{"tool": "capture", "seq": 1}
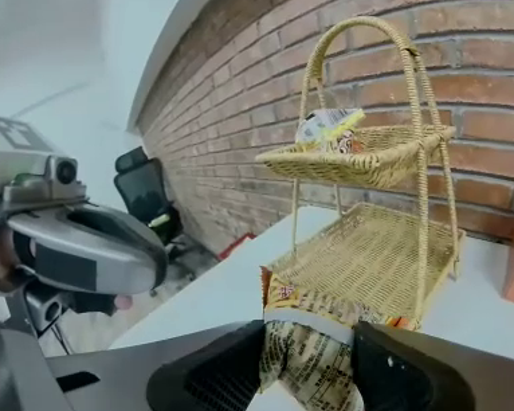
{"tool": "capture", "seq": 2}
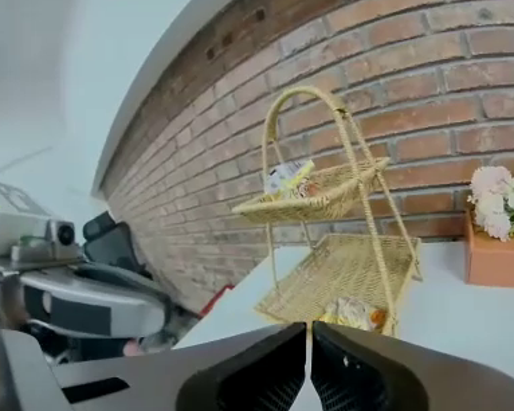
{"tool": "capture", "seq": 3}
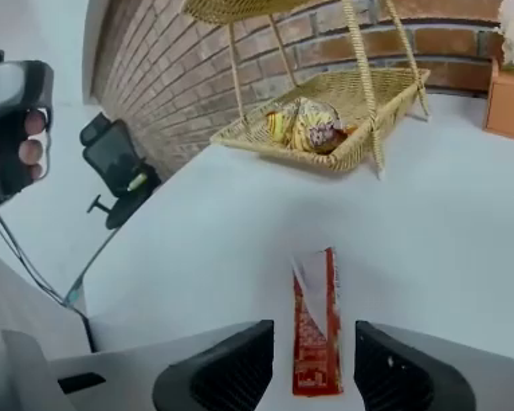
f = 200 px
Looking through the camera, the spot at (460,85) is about 8 inches away.
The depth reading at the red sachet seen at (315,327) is 4 inches.
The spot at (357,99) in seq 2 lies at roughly 14 inches from the camera.
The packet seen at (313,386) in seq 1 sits 3 inches from the camera.
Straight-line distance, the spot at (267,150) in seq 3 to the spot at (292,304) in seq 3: 5 inches.
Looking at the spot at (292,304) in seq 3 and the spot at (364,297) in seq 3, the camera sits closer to the spot at (364,297) in seq 3.
